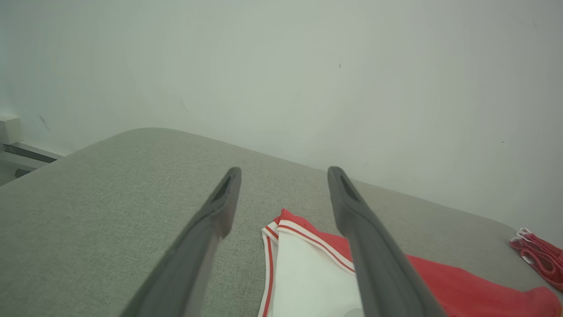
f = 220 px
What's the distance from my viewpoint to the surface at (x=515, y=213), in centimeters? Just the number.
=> 72.8
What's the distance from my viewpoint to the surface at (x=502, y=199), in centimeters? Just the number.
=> 70.8
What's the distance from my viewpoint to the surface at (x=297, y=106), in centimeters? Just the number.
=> 61.6
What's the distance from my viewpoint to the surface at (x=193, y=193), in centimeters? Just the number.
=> 30.7
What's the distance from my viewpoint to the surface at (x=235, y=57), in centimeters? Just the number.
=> 57.1
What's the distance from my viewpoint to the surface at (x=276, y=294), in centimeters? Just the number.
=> 20.7
